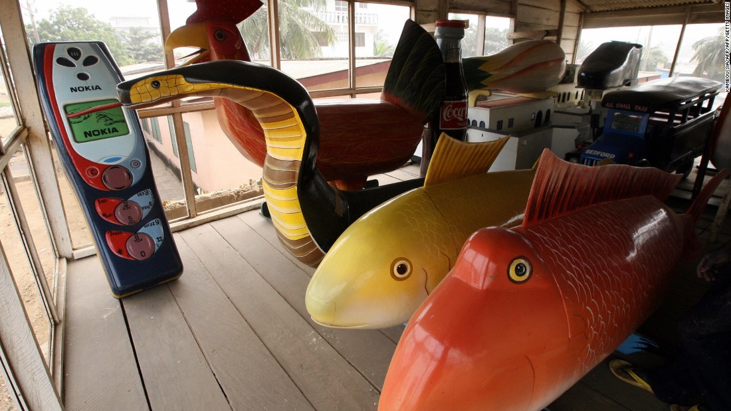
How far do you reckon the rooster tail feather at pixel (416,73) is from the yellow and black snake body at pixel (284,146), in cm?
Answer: About 128 centimeters apart.
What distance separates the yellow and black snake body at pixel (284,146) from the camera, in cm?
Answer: Looks like 223 centimeters.
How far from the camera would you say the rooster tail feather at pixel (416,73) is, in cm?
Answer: I'd estimate 313 centimeters.
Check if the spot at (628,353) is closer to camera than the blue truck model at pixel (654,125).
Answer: yes
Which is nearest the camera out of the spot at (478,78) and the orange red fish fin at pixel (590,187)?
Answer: The orange red fish fin at pixel (590,187) is closer.
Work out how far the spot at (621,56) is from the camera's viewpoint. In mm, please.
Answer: 4762 millimeters.
